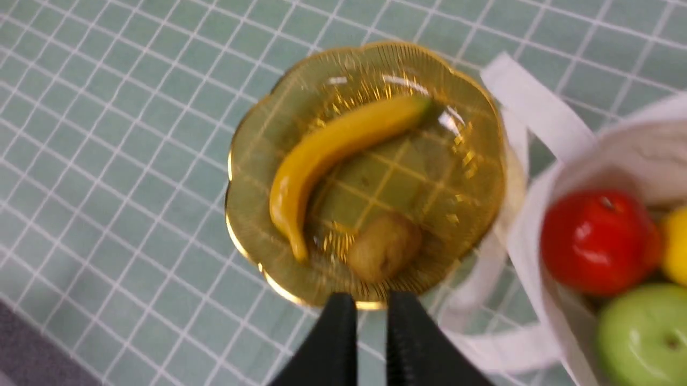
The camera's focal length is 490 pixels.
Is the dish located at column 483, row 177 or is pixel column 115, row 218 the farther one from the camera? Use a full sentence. Between pixel column 115, row 218 and the dish located at column 483, row 177, the one that lies farther from the camera is pixel column 115, row 218.
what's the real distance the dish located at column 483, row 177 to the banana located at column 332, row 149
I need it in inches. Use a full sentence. A string stretched from the dish located at column 483, row 177 to the banana located at column 332, row 149 would measure 4.9 inches.
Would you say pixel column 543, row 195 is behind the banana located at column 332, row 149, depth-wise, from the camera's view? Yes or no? No.
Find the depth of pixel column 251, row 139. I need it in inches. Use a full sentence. Looking through the camera, pixel column 251, row 139 is about 16.7 inches away.
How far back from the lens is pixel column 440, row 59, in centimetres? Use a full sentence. The camera is separated from pixel column 440, row 59 by 40.6 centimetres.
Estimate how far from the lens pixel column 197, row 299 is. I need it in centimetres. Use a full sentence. Looking through the camera, pixel column 197, row 299 is about 43.0 centimetres away.
